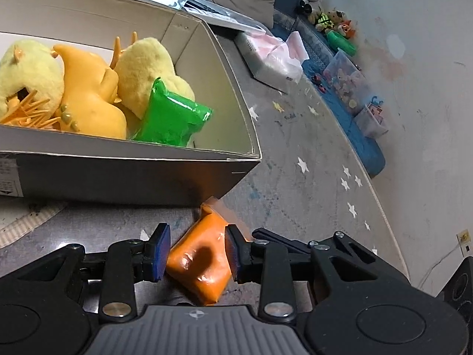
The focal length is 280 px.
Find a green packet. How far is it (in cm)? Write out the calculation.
Location: (169, 117)
Endpoints: (147, 109), (201, 129)
Apparent span = √((201 − 147)² + (129 − 109)²) = 58 px
Physical span ≈ 4.0 cm
Depth = focal length × physical span ÷ apparent span = 280 × 4.0 ÷ 58 = 19.3 cm
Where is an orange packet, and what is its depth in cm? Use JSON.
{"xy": [200, 254], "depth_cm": 17.7}
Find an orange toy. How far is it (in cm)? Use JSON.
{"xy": [88, 98], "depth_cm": 16.6}
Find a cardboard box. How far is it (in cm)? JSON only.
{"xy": [107, 173], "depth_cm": 13.9}
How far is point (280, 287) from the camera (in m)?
0.070
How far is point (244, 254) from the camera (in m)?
0.104
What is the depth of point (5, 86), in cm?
14.0
